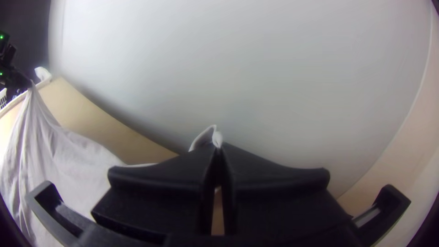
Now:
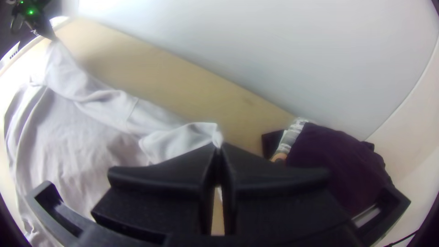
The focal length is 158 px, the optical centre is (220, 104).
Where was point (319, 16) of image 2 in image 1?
[298, 87]
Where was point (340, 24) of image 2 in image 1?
[322, 90]
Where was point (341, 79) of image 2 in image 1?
[324, 143]
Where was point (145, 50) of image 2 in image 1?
[121, 134]
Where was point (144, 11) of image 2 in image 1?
[119, 83]
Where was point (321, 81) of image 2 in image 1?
[303, 149]
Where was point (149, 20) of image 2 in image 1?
[125, 94]
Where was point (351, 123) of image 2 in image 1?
[338, 175]
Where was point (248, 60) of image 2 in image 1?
[225, 138]
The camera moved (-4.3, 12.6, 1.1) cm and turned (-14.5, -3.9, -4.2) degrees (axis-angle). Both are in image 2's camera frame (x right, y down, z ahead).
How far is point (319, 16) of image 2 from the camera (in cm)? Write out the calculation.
Match in image 1: (298, 87)
Lens distortion: too large to triangulate
Depth by eye: about 31.6 cm
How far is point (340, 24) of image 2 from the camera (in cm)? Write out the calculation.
Match in image 1: (322, 90)
Lens distortion: too large to triangulate
Depth by eye: about 30.0 cm
